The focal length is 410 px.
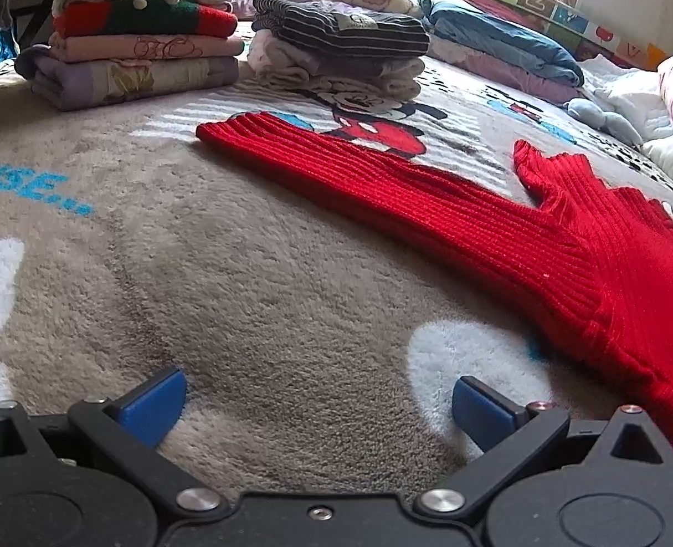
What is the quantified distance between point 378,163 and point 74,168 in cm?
20.7

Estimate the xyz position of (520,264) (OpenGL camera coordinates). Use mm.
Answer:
(98, 5, -204)

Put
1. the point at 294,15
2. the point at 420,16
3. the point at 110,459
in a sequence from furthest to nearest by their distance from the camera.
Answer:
the point at 420,16 > the point at 294,15 > the point at 110,459

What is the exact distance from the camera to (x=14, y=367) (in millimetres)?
116

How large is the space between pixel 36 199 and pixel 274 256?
0.493 ft

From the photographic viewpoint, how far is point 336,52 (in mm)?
453

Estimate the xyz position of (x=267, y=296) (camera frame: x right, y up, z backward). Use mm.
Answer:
(-29, -10, -176)

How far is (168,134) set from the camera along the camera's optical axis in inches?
11.26

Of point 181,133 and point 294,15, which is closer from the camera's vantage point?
point 181,133

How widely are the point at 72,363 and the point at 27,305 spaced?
0.04 m

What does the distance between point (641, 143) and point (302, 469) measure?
1.33 m

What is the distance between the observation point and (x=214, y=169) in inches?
9.92

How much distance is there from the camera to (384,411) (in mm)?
143

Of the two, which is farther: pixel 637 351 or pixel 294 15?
pixel 294 15

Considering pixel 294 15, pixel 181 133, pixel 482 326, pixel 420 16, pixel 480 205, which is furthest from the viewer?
pixel 420 16

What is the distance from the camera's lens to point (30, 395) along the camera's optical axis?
0.11 metres

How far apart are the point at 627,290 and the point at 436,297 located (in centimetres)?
14.3

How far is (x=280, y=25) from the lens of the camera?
0.42m

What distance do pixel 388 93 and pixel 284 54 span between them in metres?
0.15

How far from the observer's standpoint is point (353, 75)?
19.58 inches

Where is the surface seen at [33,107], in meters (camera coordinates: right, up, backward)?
(-0.302, 0.170, -0.307)

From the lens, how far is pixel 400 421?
14.1 centimetres
